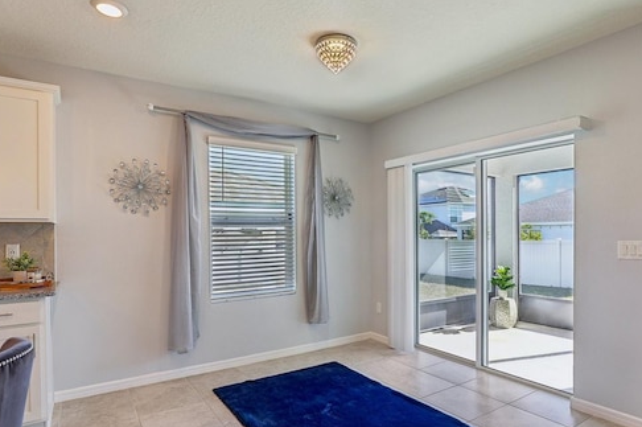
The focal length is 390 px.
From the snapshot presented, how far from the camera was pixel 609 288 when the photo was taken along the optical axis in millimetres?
2540

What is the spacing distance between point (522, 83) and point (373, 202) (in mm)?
2102

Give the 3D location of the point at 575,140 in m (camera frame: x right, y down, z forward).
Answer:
(1.86, -0.53, 2.78)

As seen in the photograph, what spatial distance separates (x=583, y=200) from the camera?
2.72 meters

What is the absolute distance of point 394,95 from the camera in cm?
384

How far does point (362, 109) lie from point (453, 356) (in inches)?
108

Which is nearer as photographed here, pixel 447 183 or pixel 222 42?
pixel 222 42

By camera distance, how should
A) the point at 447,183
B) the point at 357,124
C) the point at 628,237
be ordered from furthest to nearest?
the point at 357,124 → the point at 447,183 → the point at 628,237

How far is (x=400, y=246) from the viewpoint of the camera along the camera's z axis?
421 cm

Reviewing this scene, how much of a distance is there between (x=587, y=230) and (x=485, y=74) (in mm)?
1520

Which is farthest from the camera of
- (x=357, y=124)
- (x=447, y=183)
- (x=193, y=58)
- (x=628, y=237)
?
(x=357, y=124)

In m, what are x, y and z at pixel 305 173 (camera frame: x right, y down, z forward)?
(-0.15, -0.42, 4.28)

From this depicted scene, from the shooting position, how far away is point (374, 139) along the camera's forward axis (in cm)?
477

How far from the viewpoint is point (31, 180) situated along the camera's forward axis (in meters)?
2.76

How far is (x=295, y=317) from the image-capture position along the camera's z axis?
4141 mm

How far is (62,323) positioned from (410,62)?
3398mm

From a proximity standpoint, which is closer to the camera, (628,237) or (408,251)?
(628,237)

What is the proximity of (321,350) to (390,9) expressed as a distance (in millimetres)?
3319

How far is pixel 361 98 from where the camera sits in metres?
3.92

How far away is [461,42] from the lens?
9.07 ft

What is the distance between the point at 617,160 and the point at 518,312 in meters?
1.56

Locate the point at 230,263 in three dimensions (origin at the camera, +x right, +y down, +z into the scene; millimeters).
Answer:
(-872, 496, 3820)

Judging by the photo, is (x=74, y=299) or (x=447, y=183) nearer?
(x=74, y=299)
